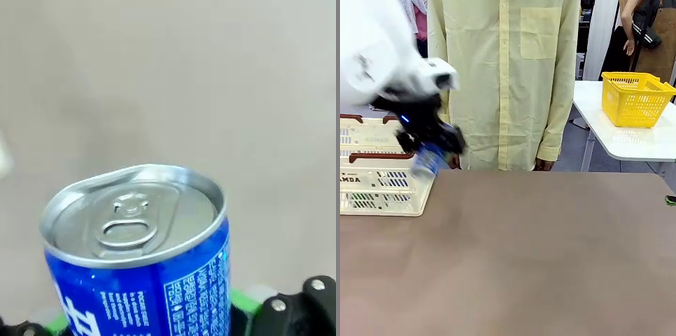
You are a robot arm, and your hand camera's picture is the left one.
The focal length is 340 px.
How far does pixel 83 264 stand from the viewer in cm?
8.0

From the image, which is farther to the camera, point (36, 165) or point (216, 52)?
point (216, 52)

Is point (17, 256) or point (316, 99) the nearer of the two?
point (17, 256)

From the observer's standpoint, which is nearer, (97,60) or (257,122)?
(97,60)

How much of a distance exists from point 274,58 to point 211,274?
38.9cm

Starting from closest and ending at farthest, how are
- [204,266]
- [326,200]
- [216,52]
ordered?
[204,266] → [216,52] → [326,200]

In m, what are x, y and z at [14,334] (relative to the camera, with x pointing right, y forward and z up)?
(-0.050, 0.095, -0.055)

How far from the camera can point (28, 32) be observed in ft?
1.127

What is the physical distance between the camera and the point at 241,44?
402 mm

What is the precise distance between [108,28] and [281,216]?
1.043 ft

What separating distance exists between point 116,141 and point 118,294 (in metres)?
0.306

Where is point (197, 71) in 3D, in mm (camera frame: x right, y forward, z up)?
(35, 391, 114)

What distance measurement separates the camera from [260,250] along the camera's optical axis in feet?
1.402

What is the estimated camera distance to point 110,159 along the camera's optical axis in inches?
14.79

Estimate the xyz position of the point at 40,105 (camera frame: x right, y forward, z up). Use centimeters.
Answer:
(-13.9, 35.4, 7.1)

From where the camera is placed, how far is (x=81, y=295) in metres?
0.082

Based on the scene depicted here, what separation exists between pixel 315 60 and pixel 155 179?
0.413m

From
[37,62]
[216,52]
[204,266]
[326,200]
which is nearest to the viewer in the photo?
[204,266]

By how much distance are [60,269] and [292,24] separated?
446mm

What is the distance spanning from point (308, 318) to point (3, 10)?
0.406 m

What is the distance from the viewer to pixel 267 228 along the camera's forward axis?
0.427 meters

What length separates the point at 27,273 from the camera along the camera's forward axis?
0.363 metres

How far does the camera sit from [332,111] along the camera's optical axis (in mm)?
440
